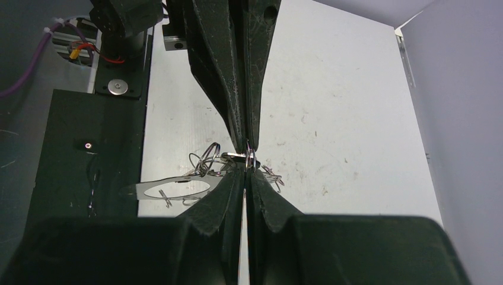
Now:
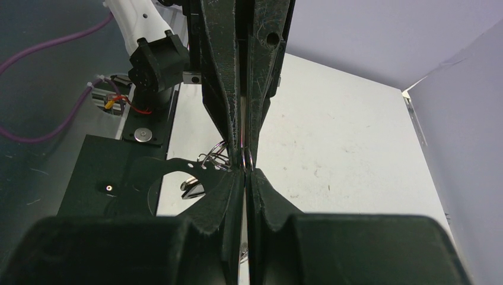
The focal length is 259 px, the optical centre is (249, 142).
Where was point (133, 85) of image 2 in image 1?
[98, 29]
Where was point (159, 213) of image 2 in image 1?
[144, 169]
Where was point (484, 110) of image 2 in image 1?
[477, 48]
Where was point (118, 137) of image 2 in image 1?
[90, 90]
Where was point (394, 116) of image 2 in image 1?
[385, 56]
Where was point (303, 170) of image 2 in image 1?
[290, 117]
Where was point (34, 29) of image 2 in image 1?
out of view
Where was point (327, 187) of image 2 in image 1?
[314, 133]
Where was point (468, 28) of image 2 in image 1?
out of view
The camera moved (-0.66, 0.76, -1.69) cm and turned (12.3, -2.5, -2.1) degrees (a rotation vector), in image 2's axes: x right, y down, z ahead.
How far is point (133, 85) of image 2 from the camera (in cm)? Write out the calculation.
Match in image 1: (98, 29)
Lens distortion: small
Without the rotation = (98, 29) rotated by (-12.3, 2.5, 2.1) degrees = (125, 87)
Disparity in x = 125 - 133 = -8 px, too small to triangulate
Depth by eye ≈ 50.6 cm
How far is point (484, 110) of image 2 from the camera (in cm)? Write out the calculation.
Match in image 1: (477, 48)
Lens distortion: small
Without the rotation = (477, 48) rotated by (-12.3, 2.5, 2.1) degrees = (488, 113)
Disparity in x = 488 - 484 = 4 px, too small to triangulate
Depth by eye ≈ 65.1 cm
